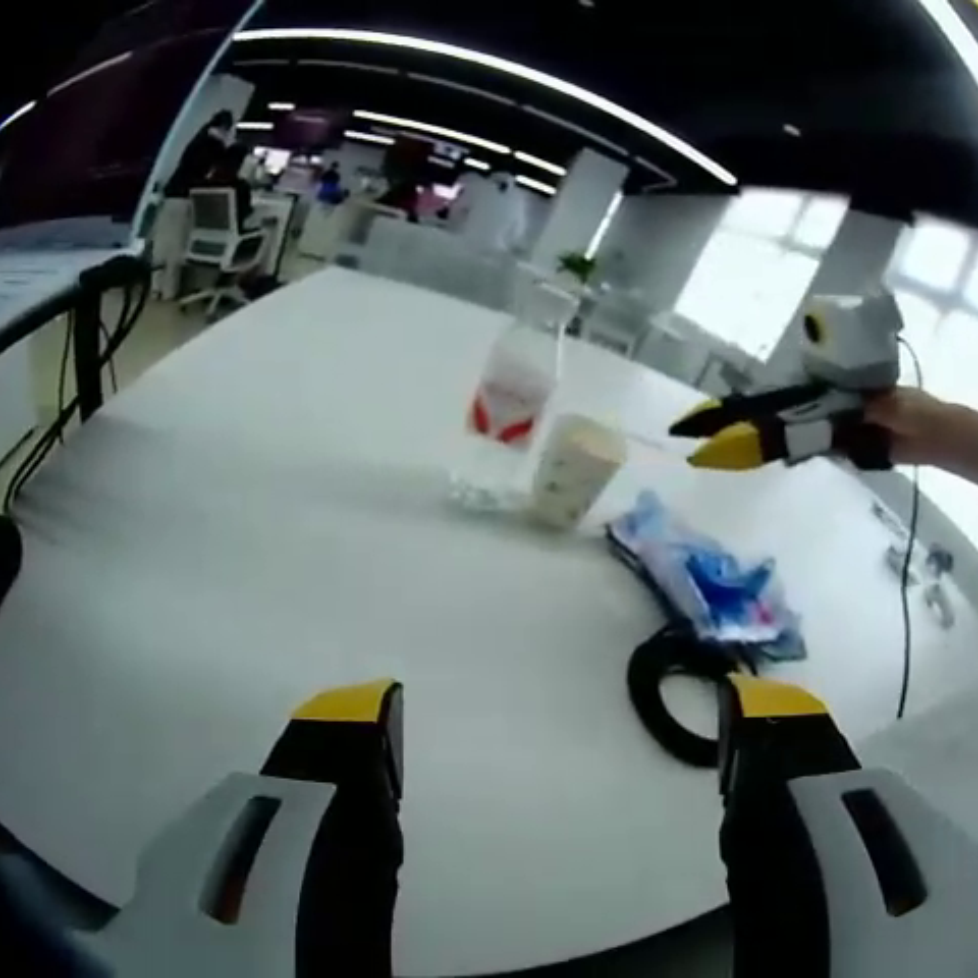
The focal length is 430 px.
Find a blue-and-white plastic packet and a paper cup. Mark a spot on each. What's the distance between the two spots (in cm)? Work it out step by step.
Blue-and-white plastic packet: pixel (703, 581), depth ≈ 30.7 cm
Paper cup: pixel (569, 469), depth ≈ 33.3 cm
Gap in the image plane ≈ 13.2 cm
Depth gap = 33.3 - 30.7 = 2.6 cm
Straight-line distance = √(gap in the image plane² + depth gap²) = √(13.2² + 2.6²) = 13.5 cm
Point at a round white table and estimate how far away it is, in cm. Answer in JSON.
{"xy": [219, 591], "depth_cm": 18.5}
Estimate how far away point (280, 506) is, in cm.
25.4
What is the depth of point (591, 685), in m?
0.25
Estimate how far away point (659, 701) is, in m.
0.24
